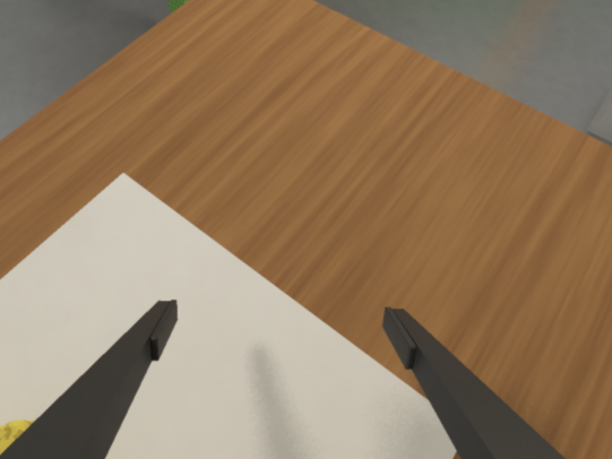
The spot at (347, 348) nearer to the lens than the spot at (421, 232)? Yes or no?
yes
What's the depth of the spot at (17, 157) in this frame? Use a full sentence.
The spot at (17, 157) has a depth from the camera of 9.0 inches.
which is nearer, the spot at (505, 245) or the spot at (416, 113)
Use a full sentence.
Of the spot at (505, 245) and the spot at (416, 113), the camera is closer to the spot at (505, 245).
Is it more than 3 inches from the camera to the spot at (291, 357)? Yes or no?
yes
